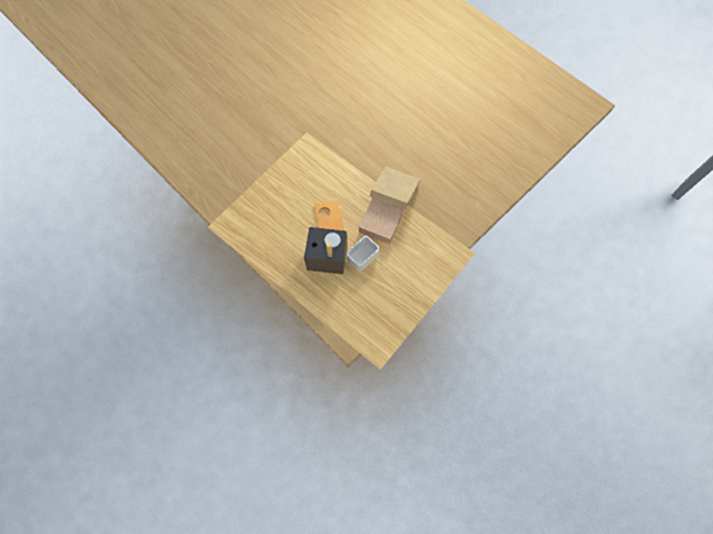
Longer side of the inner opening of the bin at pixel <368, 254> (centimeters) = 6.1
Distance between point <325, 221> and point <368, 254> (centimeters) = 12.6
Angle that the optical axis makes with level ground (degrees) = 68
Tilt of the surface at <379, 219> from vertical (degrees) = 90
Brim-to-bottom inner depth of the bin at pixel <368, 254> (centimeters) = 3.2
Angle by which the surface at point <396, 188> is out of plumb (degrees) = 67
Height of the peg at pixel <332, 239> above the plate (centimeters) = 0.8
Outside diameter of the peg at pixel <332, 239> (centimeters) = 3.3
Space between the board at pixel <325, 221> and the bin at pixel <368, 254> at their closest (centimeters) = 4.4
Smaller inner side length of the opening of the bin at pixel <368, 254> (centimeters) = 4.2
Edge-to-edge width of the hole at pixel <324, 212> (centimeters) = 2.8
